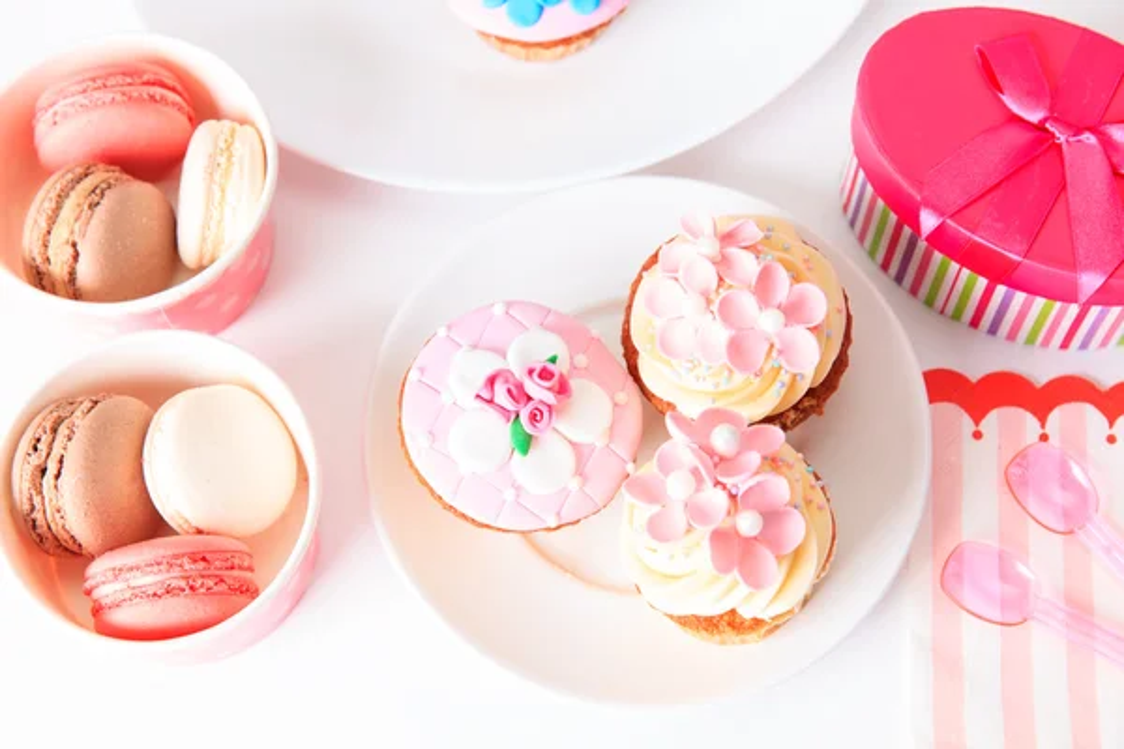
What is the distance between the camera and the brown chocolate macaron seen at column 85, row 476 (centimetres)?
~52.8 cm
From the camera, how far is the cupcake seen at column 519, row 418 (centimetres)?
~53.3 cm
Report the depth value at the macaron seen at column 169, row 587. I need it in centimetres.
~51.8 cm
